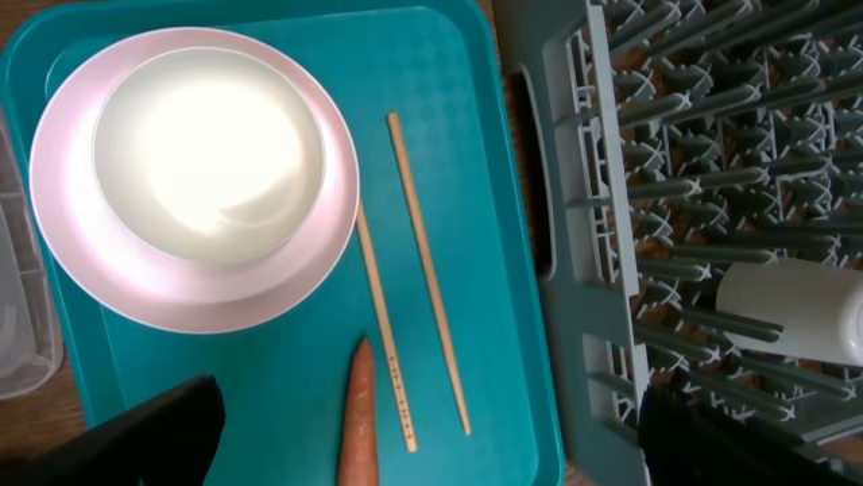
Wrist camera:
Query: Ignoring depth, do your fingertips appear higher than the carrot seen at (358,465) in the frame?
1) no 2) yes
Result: 2
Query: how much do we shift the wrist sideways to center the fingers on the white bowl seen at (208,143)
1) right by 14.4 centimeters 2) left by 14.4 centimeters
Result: 2
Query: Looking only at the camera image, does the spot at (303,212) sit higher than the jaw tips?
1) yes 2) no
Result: 1
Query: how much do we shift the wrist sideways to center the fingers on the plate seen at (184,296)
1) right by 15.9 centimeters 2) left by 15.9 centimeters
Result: 2
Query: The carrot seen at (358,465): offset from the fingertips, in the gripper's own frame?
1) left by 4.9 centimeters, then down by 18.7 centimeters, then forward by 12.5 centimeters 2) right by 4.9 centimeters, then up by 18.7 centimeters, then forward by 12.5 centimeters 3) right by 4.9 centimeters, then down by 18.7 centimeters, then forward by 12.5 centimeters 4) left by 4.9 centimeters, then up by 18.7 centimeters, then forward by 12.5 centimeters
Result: 1
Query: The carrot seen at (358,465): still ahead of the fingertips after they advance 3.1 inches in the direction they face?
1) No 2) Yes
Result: 2
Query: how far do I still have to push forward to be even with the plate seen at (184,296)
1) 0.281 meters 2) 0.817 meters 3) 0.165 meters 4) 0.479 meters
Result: 3
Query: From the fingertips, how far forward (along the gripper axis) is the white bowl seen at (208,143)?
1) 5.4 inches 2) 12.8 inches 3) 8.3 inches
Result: 3
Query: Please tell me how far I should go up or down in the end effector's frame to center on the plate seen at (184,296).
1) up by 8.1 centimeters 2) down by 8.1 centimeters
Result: 2
